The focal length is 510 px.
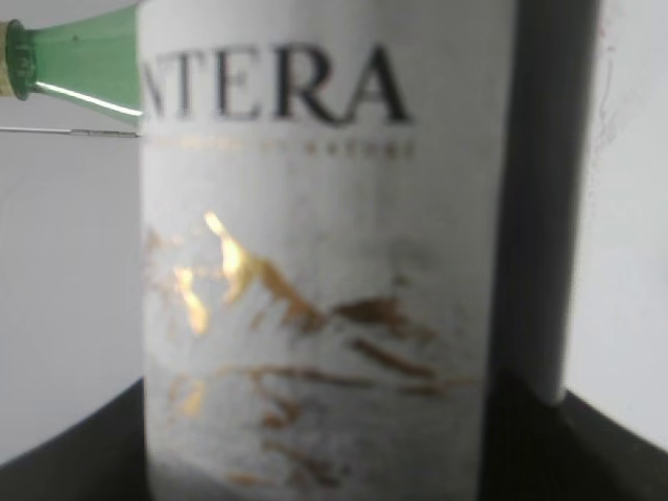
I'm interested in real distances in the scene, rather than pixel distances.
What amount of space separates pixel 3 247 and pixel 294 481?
0.493 m

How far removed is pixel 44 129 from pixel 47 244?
102mm

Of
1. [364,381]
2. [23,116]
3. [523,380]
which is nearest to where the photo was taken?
[364,381]

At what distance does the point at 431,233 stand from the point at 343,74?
20 millimetres

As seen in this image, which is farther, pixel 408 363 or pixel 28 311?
pixel 28 311

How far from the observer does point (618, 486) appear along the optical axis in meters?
0.063

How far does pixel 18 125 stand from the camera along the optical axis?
1.468 ft

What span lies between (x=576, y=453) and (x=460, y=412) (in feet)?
0.067

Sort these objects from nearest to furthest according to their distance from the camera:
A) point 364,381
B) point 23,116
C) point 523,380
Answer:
point 364,381
point 523,380
point 23,116

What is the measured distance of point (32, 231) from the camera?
463 mm

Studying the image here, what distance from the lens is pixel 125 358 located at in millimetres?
493

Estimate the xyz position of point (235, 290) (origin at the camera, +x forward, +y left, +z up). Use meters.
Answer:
(0.062, 0.012, -0.007)

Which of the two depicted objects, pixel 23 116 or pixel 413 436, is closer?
pixel 413 436

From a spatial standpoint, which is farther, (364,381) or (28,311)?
(28,311)

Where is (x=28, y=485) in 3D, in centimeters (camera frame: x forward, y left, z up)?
(6.3, 3.8, -3.1)

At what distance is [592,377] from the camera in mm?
218

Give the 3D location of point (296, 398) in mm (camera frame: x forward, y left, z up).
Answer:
(61, 5, -19)

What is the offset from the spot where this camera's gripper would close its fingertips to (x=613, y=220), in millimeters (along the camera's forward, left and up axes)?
(92, -111, 39)

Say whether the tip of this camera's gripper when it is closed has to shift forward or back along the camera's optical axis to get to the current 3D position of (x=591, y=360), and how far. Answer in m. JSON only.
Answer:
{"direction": "forward", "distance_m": 0.099}

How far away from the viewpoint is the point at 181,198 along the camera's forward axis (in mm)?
63

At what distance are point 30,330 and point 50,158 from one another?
0.159 metres

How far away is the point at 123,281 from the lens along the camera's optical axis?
19.01 inches

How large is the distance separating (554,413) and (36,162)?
0.488 metres

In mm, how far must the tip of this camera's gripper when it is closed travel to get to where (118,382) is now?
444

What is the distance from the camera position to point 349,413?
0.061m

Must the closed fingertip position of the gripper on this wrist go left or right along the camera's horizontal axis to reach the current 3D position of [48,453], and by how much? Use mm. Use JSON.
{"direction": "left", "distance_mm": 43}

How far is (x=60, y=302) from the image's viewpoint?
0.476 metres
